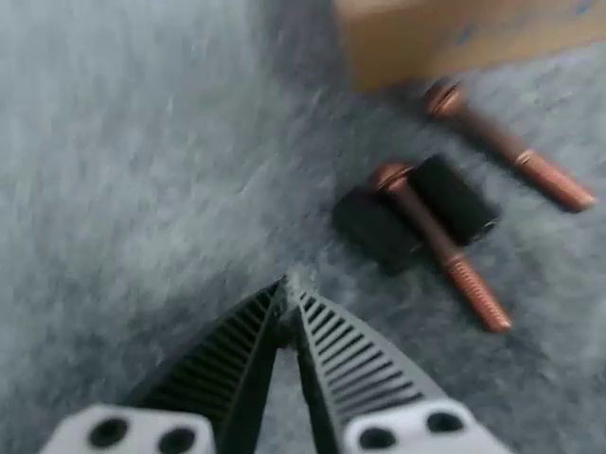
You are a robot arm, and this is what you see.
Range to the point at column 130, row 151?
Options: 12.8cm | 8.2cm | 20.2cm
20.2cm
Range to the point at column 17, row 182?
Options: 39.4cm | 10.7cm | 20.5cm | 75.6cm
20.5cm
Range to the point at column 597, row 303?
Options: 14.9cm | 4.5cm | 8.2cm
14.9cm
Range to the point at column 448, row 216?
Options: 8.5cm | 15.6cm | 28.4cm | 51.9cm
15.6cm
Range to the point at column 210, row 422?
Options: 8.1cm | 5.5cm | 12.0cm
8.1cm
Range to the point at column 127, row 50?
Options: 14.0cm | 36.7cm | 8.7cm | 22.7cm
22.7cm
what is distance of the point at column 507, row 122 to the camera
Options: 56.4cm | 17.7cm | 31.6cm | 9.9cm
17.7cm
